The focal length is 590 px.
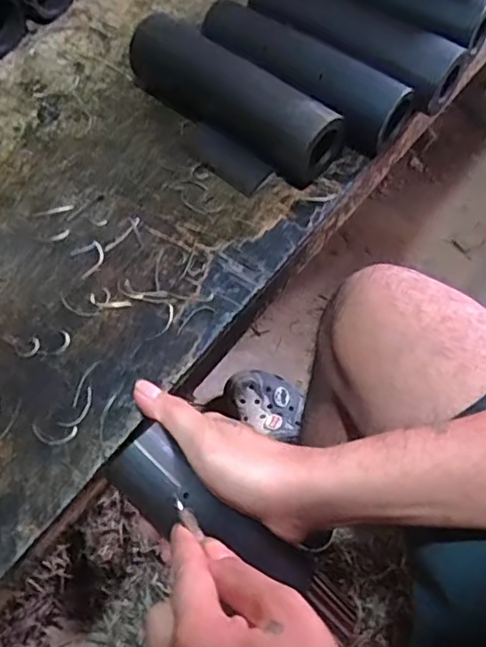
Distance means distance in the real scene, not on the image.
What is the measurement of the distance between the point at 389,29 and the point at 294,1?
8.5 centimetres

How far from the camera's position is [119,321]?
414 mm

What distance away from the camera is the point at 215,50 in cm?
46.7

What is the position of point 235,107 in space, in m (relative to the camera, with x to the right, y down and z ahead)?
(-0.006, -0.164, 0.454)

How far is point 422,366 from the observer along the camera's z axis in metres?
0.404

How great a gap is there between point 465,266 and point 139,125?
28.36 inches

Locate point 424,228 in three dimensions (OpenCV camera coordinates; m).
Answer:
(0.317, -0.165, 1.032)

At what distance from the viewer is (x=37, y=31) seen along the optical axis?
0.550 metres

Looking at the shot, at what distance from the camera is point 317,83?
44.7cm

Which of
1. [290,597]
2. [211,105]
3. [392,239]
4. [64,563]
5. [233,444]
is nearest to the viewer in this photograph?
[290,597]

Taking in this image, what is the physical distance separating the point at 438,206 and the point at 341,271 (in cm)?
21.8

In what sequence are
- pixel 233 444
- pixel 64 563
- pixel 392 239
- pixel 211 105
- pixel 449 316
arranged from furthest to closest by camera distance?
pixel 392 239 > pixel 64 563 > pixel 211 105 > pixel 449 316 > pixel 233 444

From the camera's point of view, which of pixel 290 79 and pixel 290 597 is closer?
pixel 290 597

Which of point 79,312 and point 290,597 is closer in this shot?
point 290,597

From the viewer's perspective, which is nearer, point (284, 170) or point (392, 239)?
point (284, 170)

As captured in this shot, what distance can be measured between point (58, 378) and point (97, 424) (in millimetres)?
44

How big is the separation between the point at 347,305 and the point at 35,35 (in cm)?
37.8

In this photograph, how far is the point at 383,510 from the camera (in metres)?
0.344

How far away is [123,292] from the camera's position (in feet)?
1.385

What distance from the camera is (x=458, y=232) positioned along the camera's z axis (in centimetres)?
102.2

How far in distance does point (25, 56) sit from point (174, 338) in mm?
309

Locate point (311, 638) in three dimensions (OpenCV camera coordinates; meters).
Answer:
(0.031, 0.144, 0.263)

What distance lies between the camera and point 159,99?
0.500 m
